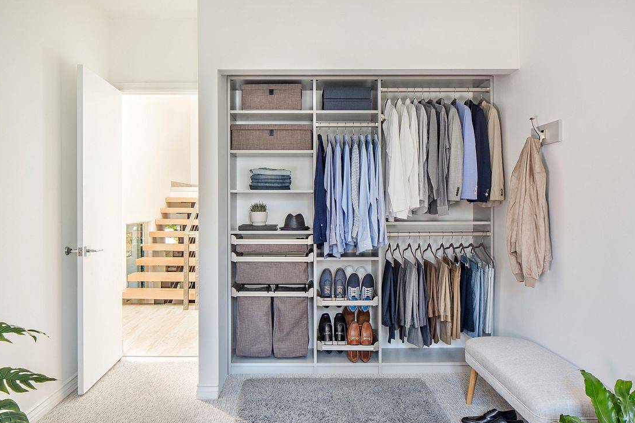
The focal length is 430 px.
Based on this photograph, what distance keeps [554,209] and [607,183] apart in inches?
16.5

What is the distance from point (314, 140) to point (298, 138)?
11 cm

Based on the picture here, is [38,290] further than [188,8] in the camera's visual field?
No

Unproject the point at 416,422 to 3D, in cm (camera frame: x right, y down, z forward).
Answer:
(55, 116, 235)

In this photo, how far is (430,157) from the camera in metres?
2.86

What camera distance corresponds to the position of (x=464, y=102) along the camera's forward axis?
3.13 metres

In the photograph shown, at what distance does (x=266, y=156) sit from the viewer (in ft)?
10.8

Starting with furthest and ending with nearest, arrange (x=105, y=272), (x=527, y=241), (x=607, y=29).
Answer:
(x=105, y=272) > (x=527, y=241) > (x=607, y=29)

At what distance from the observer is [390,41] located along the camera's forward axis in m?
2.73

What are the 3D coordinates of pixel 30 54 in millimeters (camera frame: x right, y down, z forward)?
(-1629, -889, 2414)

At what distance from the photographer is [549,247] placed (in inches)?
92.8

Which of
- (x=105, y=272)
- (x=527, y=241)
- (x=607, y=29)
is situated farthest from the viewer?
(x=105, y=272)

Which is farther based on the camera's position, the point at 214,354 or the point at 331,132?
the point at 331,132

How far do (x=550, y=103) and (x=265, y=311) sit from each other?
220 cm

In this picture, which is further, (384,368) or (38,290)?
(384,368)

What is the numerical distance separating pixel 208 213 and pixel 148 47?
5.19 feet

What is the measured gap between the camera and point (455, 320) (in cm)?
297

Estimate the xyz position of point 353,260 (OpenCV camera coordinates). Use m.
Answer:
(0.26, 0.36, 3.13)

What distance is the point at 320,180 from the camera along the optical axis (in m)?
2.90

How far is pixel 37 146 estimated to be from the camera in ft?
8.11

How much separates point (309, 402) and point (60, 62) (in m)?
2.65

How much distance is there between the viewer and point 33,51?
8.02 feet

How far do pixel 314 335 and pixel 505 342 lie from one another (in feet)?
4.10
